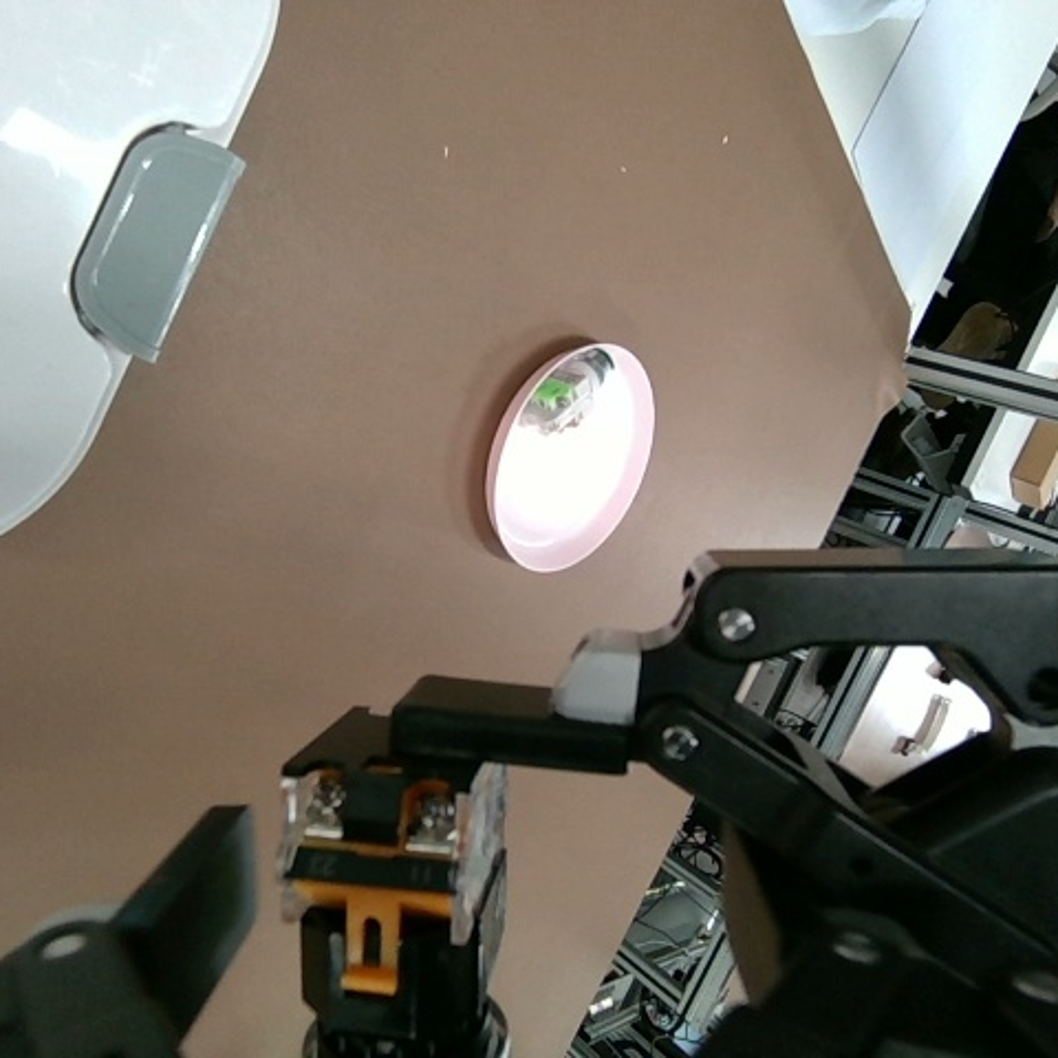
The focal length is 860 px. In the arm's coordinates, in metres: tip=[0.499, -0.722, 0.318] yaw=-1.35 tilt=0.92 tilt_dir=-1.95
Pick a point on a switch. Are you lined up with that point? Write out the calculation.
Switch: pixel (393, 871)
Spot straight below the gripper: (488, 861)
Error right in the image ≈ -0.025 m
Error up in the image ≈ 0.028 m
Image right, in the arm's axes = (cos(yaw), sin(yaw)) = (cos(-1.35), sin(-1.35)) = (0.219, -0.976)
Image up, in the arm's axes = (-sin(yaw), cos(yaw)) = (0.976, 0.219)
Move = error right * image right + error up * image up = -0.025 * (0.219, -0.976) + 0.028 * (0.976, 0.219) = (0.022, 0.031) m
New position = tip + move = (0.499, -0.722) + (0.022, 0.031) = (0.521, -0.691) m
Length of the move = sqrt(0.022^2 + 0.031^2) = 0.038 m
Lined up (within 0.02 m)? 0.038 >= 0.02, so no
